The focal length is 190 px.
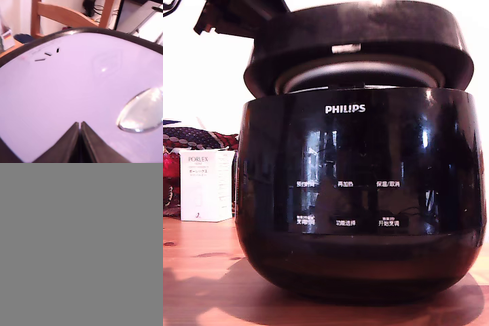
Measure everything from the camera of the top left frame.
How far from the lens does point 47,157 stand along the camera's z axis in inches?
3.29

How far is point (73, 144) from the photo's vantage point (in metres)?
0.098

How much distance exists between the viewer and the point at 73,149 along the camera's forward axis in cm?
9.7

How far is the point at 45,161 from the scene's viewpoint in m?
0.081

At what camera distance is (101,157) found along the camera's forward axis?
84 mm
